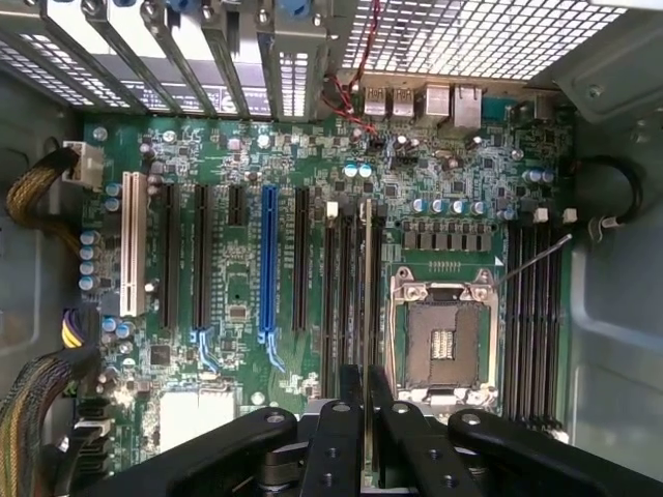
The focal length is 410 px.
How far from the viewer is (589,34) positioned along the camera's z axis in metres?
0.18

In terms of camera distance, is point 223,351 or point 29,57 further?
point 223,351

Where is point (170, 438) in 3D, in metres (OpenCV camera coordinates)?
(-0.100, 0.116, 0.253)

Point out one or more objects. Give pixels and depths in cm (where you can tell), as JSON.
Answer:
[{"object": "ram", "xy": [368, 310]}, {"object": "CPU socket", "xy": [440, 335], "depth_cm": 27.0}]

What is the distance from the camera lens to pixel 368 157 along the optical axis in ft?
0.87

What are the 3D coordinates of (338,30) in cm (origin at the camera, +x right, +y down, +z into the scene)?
(0.3, -9.8, 17.8)

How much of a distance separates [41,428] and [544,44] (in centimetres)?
28.8

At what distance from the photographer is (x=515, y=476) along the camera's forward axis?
9.0 centimetres

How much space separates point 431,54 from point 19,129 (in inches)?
8.33

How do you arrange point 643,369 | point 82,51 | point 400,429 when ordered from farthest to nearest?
point 643,369
point 82,51
point 400,429

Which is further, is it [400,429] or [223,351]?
[223,351]

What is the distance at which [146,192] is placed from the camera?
24.9 cm

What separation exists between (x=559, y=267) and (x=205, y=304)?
0.769 ft

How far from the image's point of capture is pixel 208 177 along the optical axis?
25.7cm

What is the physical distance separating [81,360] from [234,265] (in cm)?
9.9

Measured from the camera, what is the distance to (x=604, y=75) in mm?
196

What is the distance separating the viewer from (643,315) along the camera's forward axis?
0.736ft

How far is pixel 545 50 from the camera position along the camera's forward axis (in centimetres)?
19.7
